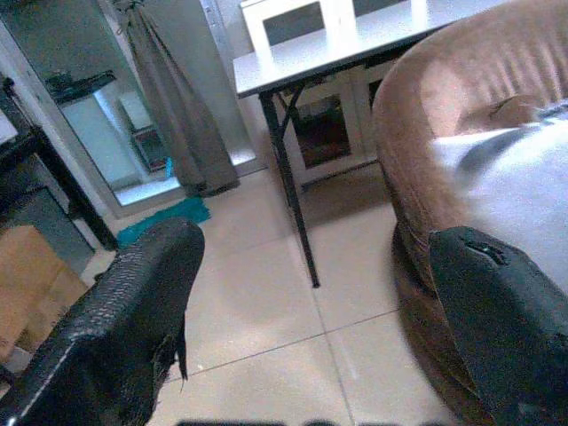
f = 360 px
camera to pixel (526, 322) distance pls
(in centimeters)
Approximately 6.4 centimetres
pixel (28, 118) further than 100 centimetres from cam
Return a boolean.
True
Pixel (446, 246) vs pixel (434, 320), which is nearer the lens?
Pixel (446, 246)
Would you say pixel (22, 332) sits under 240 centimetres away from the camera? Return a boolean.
True
